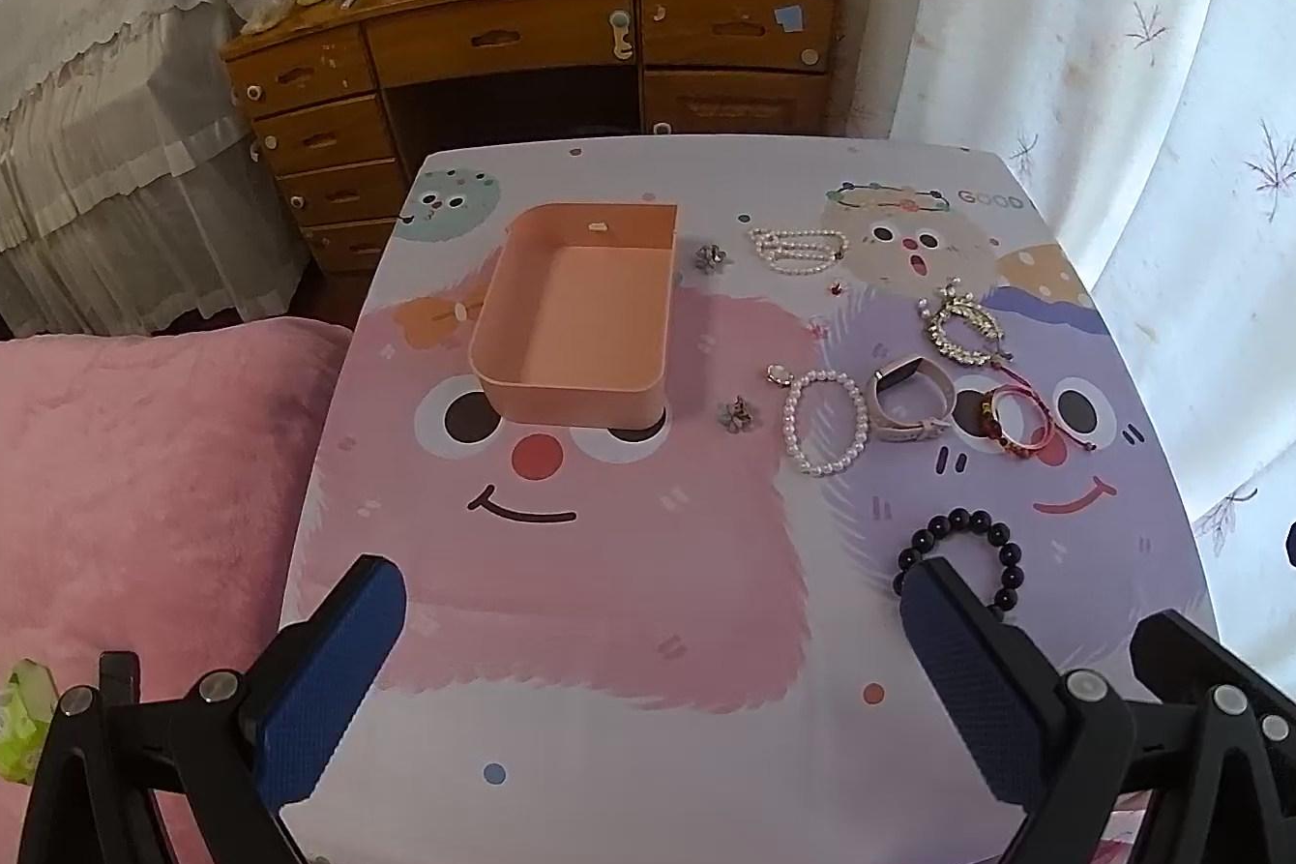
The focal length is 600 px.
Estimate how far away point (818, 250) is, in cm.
49.8
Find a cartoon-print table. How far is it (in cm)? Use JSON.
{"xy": [574, 739], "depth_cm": 28.1}
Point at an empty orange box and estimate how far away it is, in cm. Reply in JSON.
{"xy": [578, 328], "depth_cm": 44.8}
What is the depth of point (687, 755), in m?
0.275
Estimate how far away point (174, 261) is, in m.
1.145
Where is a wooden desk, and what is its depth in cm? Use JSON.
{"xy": [535, 33], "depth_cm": 90.1}
